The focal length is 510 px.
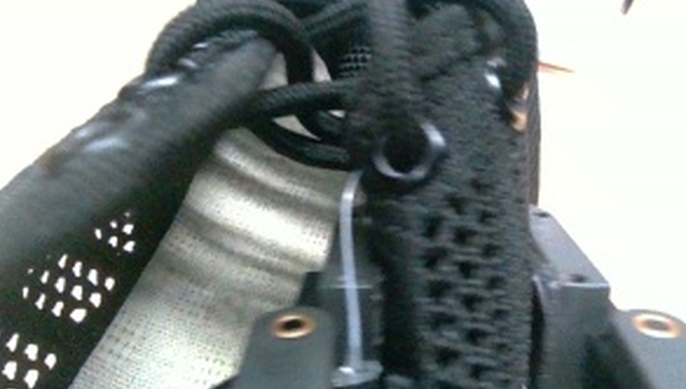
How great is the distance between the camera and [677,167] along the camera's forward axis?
0.162m

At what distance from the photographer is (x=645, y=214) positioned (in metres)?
0.153

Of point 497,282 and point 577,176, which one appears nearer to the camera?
point 497,282

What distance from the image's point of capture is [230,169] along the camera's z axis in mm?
163

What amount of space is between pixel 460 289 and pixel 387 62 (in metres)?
0.035

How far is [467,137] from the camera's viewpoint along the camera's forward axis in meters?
0.078

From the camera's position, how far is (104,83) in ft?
0.673

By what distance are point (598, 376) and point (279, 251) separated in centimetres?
10.1

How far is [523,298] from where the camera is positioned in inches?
2.89

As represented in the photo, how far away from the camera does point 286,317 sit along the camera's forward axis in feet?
0.250

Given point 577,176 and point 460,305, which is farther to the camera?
point 577,176

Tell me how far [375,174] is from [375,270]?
1.5 centimetres

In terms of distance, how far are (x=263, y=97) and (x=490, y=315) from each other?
55 millimetres

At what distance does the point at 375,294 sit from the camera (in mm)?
76

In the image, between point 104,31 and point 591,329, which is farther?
point 104,31

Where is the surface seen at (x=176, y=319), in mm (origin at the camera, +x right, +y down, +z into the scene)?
(-45, 34, 144)

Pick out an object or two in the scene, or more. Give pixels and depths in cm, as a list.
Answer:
- pale woven insole (239, 273): 15.3 cm

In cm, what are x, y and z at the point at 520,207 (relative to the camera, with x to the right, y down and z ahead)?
(2.8, 0.2, 7.8)
